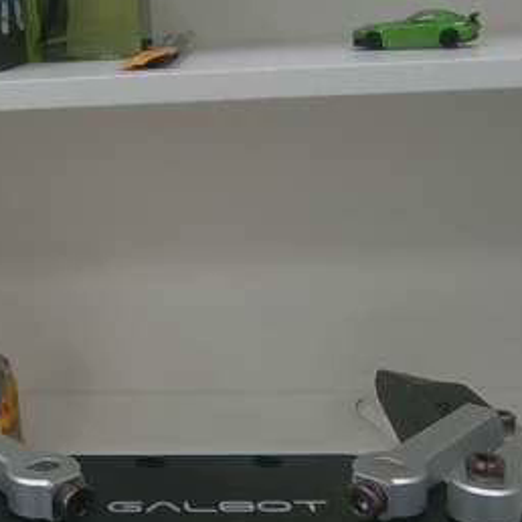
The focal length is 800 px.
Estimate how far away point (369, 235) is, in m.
0.739
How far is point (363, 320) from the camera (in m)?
0.762
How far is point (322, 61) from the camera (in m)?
0.499
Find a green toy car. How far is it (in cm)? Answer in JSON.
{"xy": [415, 29], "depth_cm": 52.4}
